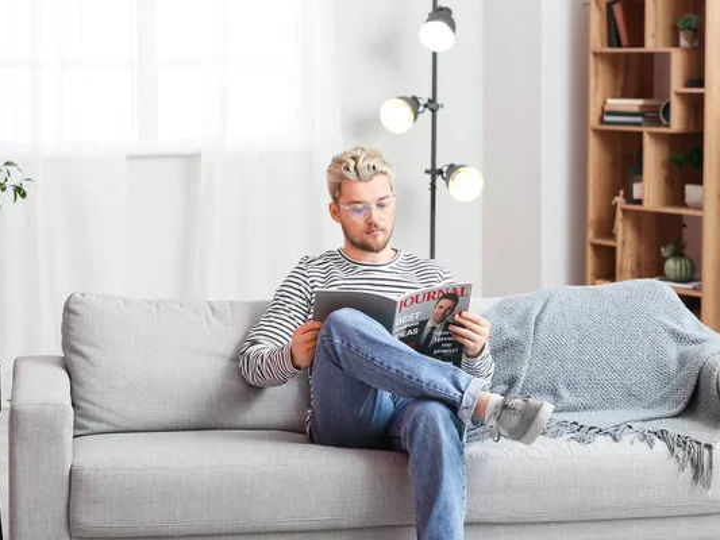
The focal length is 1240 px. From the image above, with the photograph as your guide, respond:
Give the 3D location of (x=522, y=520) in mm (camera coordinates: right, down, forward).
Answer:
(360, 557, 2753)

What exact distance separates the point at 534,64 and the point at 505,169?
0.49 meters

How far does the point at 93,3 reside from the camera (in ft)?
16.3

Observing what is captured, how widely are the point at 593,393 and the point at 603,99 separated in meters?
2.38

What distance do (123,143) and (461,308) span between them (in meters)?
2.63

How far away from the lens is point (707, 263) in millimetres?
4580

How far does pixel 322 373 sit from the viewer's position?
2.77 meters

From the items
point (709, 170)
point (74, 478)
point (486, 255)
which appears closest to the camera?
point (74, 478)

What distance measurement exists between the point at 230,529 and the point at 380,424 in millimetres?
407

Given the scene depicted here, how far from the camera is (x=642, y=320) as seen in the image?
10.4ft

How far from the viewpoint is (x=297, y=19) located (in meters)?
5.25

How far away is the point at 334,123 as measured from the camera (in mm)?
5340

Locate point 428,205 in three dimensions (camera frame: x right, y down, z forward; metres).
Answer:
(0.31, -0.29, 5.59)

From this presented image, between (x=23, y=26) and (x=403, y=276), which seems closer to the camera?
(x=403, y=276)

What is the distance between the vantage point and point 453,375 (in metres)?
2.72

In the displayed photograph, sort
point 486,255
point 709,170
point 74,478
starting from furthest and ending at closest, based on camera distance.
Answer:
point 486,255 → point 709,170 → point 74,478

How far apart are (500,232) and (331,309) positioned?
2.86 m

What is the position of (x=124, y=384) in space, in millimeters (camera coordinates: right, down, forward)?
(-566, 275, 2981)

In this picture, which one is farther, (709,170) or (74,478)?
(709,170)

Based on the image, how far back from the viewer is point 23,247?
5009 millimetres

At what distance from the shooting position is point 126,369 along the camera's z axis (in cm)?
299

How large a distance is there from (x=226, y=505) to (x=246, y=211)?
273 cm

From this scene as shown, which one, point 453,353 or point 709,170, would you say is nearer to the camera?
point 453,353
